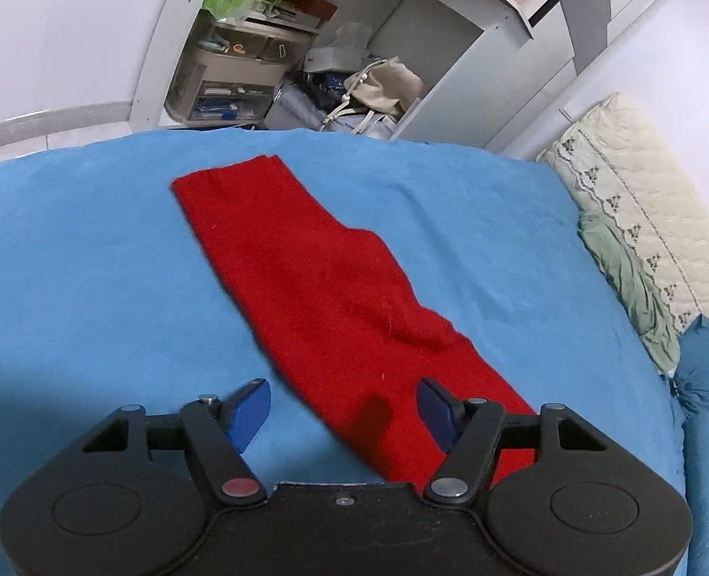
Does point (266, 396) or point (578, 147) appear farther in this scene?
point (578, 147)

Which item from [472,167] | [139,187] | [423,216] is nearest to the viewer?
[139,187]

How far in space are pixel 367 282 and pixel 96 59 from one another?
0.751 metres

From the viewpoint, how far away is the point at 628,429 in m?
0.419

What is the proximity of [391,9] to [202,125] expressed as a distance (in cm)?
57.0

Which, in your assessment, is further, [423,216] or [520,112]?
[520,112]

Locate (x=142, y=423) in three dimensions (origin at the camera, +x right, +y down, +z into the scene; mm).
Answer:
(-58, 36, 79)

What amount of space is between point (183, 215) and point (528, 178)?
2.649ft

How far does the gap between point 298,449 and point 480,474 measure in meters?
0.094

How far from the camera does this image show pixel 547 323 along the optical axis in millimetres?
380

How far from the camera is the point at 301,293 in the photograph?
0.173 m

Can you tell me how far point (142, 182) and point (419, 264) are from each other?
0.634 ft

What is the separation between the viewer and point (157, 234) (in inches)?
5.99

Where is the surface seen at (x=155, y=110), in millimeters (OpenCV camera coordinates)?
(-408, -376, 583)

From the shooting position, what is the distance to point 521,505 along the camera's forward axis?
5.0 cm

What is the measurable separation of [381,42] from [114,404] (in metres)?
0.946

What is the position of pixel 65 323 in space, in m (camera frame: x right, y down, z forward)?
(-0.115, 0.012, 0.105)

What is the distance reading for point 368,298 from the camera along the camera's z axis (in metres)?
0.189

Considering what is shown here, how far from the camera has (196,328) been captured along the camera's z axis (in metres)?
0.140

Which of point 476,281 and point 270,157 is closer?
point 270,157

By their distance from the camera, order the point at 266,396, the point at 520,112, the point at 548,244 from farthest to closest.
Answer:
the point at 520,112 → the point at 548,244 → the point at 266,396

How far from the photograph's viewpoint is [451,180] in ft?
1.261

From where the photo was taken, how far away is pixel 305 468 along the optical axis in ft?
0.436
